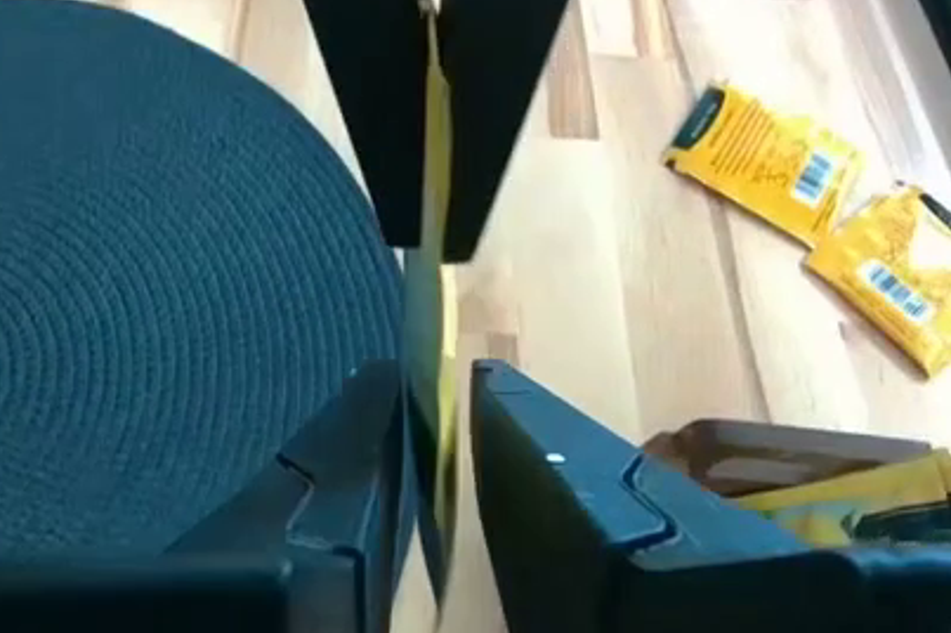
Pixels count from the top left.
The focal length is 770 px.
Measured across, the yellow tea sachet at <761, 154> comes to 75 millimetres.
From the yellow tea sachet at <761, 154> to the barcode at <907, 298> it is 83 millimetres.
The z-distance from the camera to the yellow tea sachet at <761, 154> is 339 millimetres.
